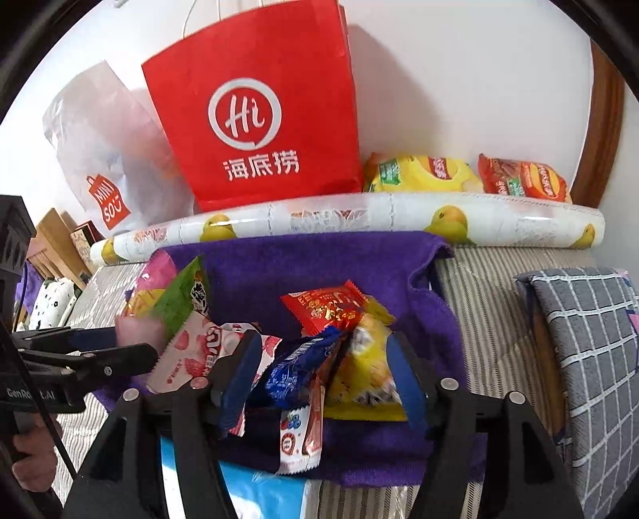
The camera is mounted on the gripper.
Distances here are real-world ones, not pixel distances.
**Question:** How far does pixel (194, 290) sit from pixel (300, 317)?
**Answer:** 89 mm.

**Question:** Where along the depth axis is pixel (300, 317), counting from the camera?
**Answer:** 185 mm.

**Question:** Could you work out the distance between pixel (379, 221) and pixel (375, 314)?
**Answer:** 116 mm.

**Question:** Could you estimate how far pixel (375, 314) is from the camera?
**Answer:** 148 mm.

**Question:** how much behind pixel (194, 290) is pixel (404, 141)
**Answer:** 144 mm.

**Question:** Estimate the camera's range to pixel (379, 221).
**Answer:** 233 mm.

